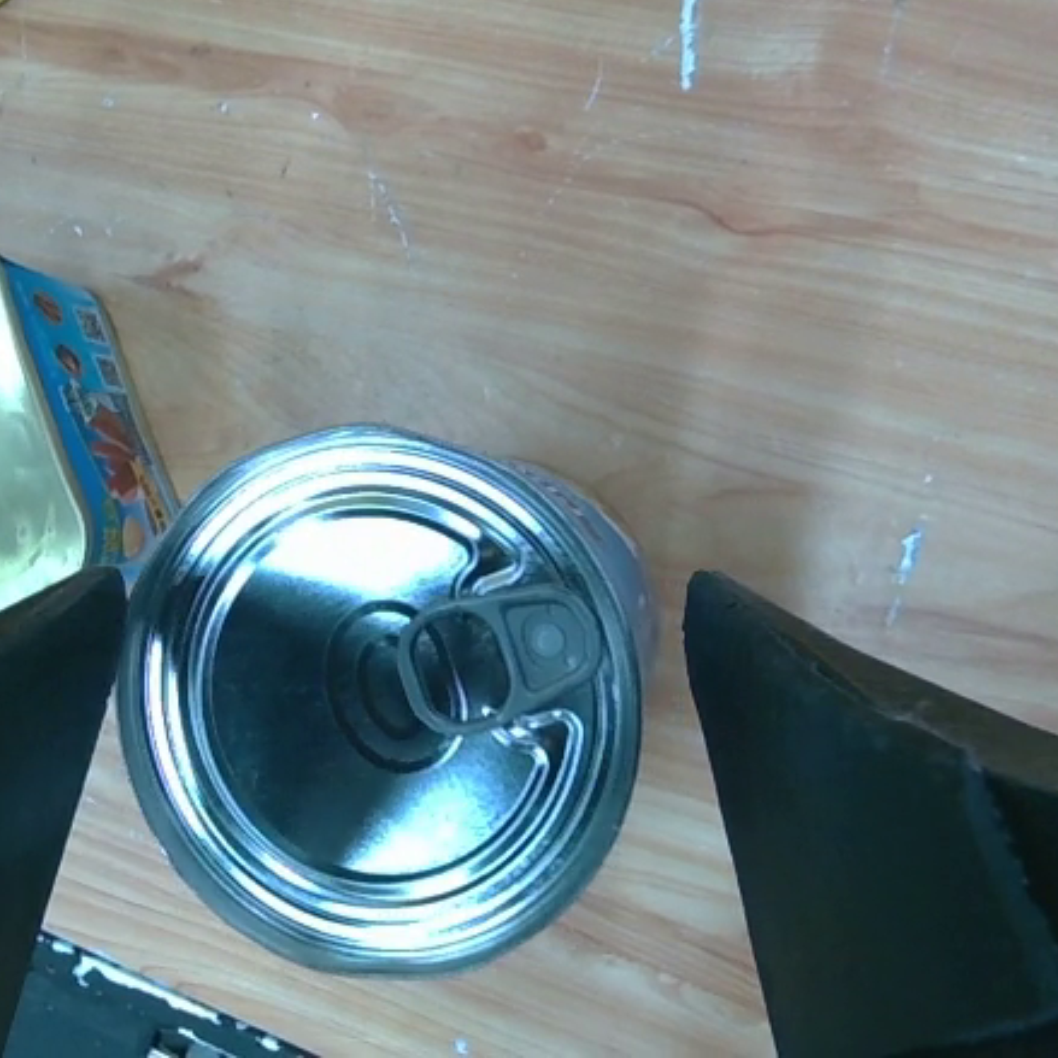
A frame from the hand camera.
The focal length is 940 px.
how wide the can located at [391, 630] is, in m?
I'd estimate 0.082 m.
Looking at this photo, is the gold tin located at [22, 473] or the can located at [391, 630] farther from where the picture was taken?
I'd go with the gold tin.
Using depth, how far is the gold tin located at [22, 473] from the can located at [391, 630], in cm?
Roughly 13.3 cm in a straight line.
